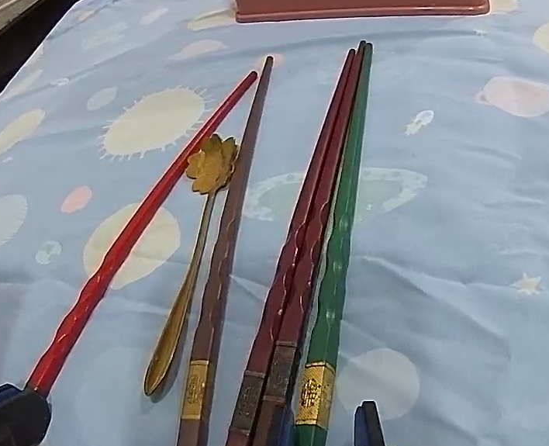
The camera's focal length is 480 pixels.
In camera coordinates, point column 84, row 157 has a depth of 26.0 cm.
In camera coordinates, point column 70, row 399 has a depth of 15.2 cm.
In camera coordinates, point column 16, row 418 has a depth of 13.3 cm.
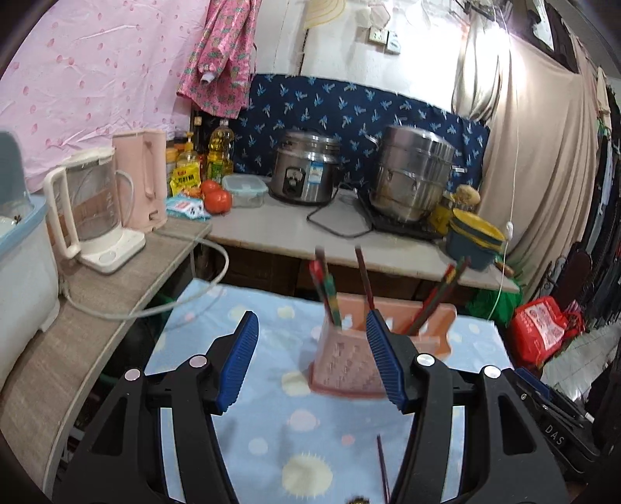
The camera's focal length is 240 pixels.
In camera coordinates, point column 483, row 335 has a depth of 44.3 cm.
In camera coordinates, point column 343, row 120 has a depth of 93.6 cm.
In camera coordinates, point column 477, row 125 has a depth of 85.6 cm.
